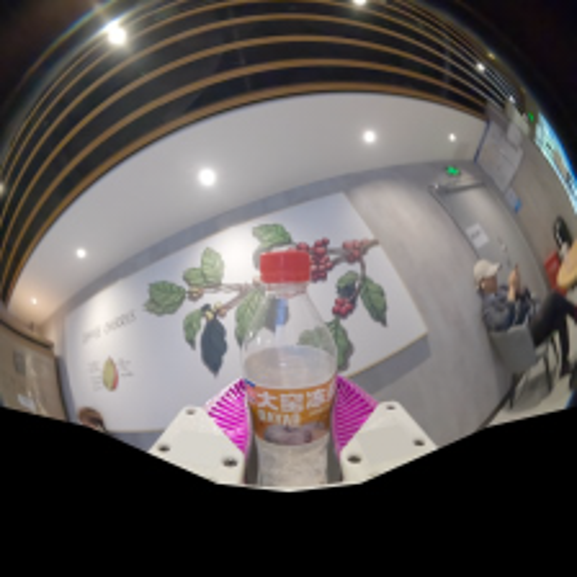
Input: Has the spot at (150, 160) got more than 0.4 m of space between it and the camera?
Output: Yes.
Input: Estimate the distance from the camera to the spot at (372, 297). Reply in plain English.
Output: From the viewpoint of this photo, the spot at (372, 297) is 1.31 m away.
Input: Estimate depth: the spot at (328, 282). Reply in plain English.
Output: From where the picture was taken, the spot at (328, 282) is about 1.37 m away.
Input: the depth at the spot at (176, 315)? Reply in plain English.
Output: Judging by eye, the spot at (176, 315) is 1.34 m from the camera.
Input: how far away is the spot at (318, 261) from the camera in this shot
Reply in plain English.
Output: The depth of the spot at (318, 261) is 1.43 m.
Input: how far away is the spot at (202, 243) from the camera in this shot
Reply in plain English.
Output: The spot at (202, 243) has a depth from the camera of 1.55 m.
